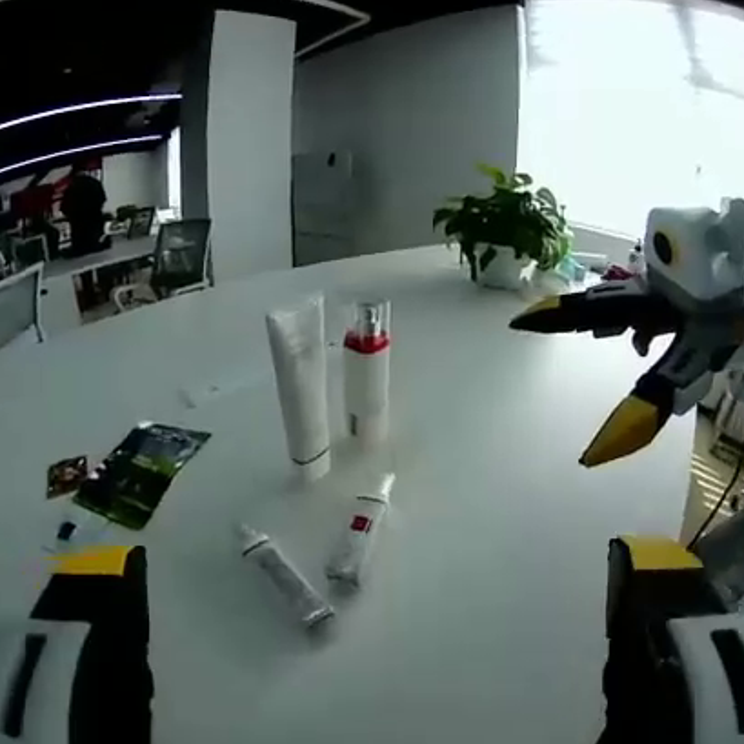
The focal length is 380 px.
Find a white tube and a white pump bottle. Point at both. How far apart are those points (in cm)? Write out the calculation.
White tube: pixel (297, 384), depth: about 31.1 cm
White pump bottle: pixel (366, 372), depth: about 37.5 cm
Difference in the image plane: about 5.5 cm
Depth difference = 37.5 - 31.1 = 6.4 cm
Straight-line distance = sqrt(difference in the image plane^2 + depth difference^2) = sqrt(5.5^2 + 6.4^2) = 8.4 cm
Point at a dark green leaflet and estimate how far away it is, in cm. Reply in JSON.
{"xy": [142, 472], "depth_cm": 35.4}
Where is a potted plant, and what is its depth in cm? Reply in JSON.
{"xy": [502, 226], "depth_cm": 94.9}
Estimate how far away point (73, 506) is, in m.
0.294
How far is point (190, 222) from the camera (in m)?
1.909
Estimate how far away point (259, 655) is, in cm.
20.3
